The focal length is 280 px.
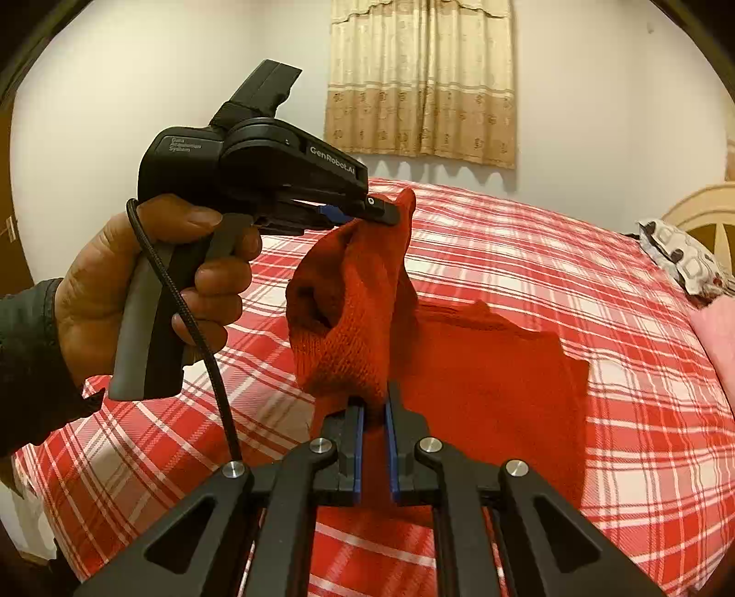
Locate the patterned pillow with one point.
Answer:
[685,257]

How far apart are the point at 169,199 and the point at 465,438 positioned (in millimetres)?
229

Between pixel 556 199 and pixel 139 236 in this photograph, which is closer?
pixel 139 236

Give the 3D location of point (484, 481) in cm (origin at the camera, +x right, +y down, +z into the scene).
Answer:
(3.1, 4.6, 6.4)

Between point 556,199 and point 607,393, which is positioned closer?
point 607,393

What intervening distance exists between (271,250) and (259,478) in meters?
0.474

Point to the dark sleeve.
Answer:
[28,368]

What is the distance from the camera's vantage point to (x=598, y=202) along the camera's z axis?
142.9cm

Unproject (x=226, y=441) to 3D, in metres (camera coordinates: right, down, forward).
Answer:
(-0.111, 0.097, 0.181)

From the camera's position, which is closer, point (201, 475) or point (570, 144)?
point (201, 475)

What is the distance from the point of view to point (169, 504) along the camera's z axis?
0.127 metres

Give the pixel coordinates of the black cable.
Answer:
(193,322)

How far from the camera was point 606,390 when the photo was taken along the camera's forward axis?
0.722 feet

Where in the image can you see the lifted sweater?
[349,322]

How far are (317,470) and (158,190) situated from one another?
5.01 inches

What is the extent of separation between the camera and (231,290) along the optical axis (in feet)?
0.399

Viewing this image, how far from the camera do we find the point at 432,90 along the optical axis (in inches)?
58.66

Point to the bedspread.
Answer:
[597, 285]

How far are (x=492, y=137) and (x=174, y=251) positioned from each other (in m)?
2.100

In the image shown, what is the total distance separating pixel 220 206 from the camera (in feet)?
0.365

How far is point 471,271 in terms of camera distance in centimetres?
42.5

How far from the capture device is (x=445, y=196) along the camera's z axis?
929 mm
